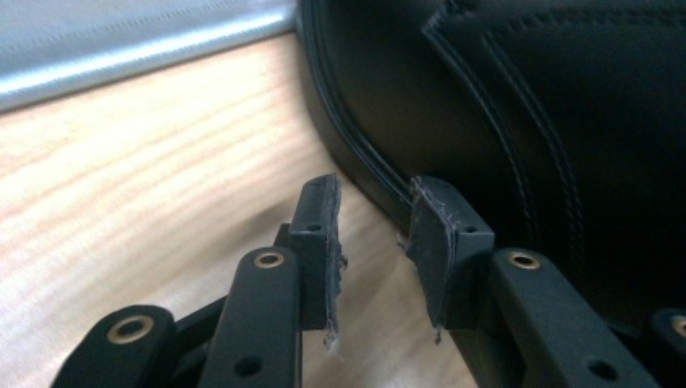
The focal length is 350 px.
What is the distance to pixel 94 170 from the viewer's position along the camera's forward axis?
114 mm

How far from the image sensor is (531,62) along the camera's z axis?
0.077 m

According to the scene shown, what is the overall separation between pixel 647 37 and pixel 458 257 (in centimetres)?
5.4

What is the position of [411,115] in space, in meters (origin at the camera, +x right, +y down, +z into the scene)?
(0.022, -0.025, 0.112)

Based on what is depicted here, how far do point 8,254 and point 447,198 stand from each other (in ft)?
0.399

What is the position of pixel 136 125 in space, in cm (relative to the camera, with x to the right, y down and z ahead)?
(-7.4, -2.5, 12.6)

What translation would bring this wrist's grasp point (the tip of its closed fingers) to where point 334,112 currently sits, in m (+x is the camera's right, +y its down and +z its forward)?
(-0.013, -0.030, 0.010)

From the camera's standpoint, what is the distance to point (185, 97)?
0.136 m

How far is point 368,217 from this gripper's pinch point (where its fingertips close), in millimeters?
16

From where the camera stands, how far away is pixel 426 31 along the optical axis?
8.7 centimetres

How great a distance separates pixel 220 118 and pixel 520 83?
0.341 ft

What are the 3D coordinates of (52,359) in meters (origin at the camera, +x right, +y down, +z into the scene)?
(-0.074, 0.042, 0.089)

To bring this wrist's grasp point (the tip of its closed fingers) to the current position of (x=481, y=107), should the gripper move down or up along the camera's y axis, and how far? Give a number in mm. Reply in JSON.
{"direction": "up", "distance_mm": 23}

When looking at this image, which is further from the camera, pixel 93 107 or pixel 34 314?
pixel 93 107

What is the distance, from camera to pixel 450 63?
0.280 feet

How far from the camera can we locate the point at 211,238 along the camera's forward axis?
113mm

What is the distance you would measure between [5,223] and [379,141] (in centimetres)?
11.3

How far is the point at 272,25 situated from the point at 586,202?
0.146 metres

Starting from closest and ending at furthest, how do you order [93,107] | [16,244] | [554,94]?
[554,94] → [16,244] → [93,107]

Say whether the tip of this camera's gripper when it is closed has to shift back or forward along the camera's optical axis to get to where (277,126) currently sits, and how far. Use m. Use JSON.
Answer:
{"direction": "forward", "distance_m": 0.028}

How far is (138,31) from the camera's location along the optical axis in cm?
14.3

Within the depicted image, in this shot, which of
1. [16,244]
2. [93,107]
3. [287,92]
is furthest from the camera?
[287,92]

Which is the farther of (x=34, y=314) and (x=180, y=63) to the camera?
(x=180, y=63)

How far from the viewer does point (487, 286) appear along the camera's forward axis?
2.86 inches

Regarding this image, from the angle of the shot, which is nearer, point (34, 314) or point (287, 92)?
point (34, 314)

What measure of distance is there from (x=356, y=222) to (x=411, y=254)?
0.110ft

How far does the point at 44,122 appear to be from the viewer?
118 mm
